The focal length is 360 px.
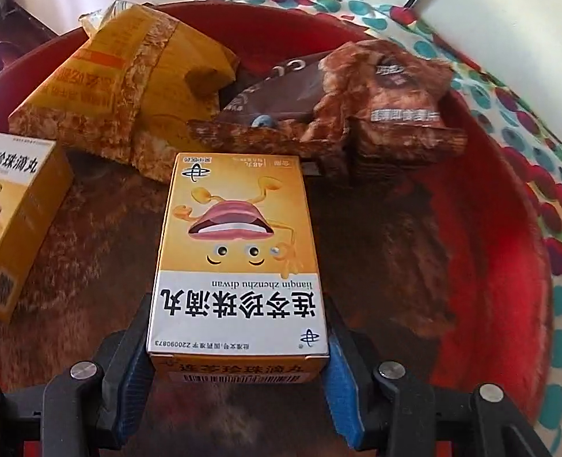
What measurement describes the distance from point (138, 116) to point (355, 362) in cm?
13.5

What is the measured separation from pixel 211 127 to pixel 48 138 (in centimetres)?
8.8

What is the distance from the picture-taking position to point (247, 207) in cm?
12.2

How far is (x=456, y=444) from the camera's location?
70mm

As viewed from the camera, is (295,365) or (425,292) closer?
(295,365)

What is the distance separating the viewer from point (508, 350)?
0.133 meters

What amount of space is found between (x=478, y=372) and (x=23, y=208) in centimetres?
22.0

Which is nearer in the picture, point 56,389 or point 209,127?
point 56,389

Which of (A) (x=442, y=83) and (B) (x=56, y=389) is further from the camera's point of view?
(A) (x=442, y=83)

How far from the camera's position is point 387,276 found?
0.164m

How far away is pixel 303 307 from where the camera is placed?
4.00 inches

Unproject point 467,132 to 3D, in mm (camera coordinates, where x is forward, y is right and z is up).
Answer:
(181, 111, 53)

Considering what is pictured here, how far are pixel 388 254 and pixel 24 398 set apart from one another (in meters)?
0.159

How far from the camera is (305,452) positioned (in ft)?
0.393

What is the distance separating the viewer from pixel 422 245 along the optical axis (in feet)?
0.575

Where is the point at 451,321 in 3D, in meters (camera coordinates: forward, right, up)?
(0.156, 0.085, -0.046)

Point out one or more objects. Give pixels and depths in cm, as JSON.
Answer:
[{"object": "brown snack packet", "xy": [376, 108], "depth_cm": 12.8}, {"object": "yellow snack packet", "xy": [122, 92], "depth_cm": 13.9}, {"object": "yellow medicine box", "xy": [237, 259], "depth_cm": 10.9}]

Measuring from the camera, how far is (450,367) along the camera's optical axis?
144mm
